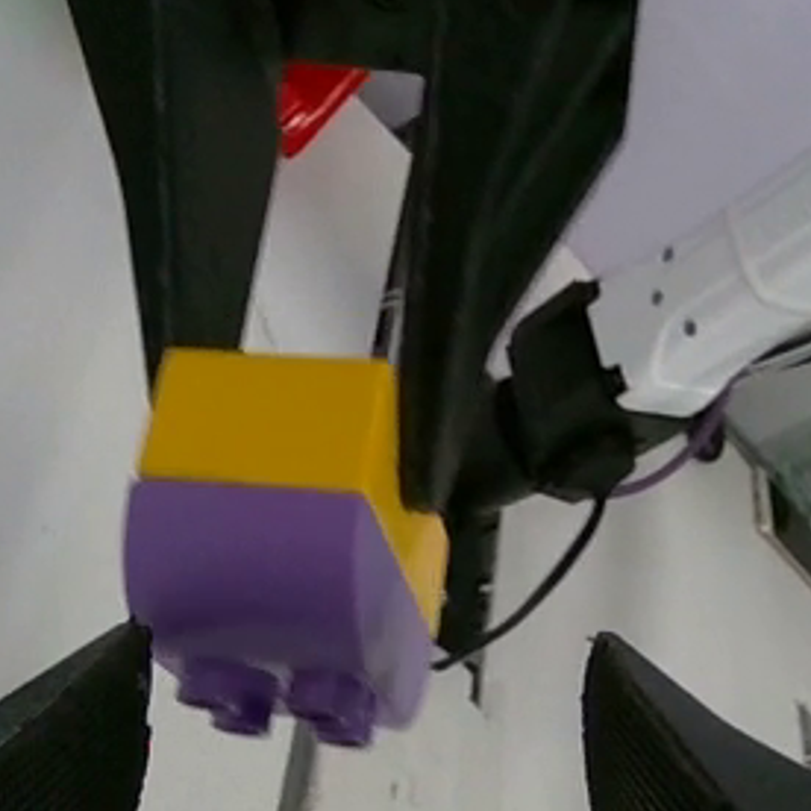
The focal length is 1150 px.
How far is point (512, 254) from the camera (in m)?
0.171
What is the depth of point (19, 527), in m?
0.417
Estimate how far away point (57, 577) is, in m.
0.423
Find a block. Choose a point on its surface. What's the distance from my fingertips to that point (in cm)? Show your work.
Where the fingertips would meet: pixel (361, 649), depth ≈ 14.9 cm
Block: pixel (280, 550), depth ≈ 14.3 cm
Forward = object depth - fingertip depth = 14.3 - 14.9 = -0.6 cm
Right of the fingertips ≈ -1.0 cm
Down from the fingertips ≈ -1.3 cm
Straight-line distance = √(forward² + right² + down²) = √((-0.6)² + (-1.0)² + (-1.3)²) = 1.7 cm
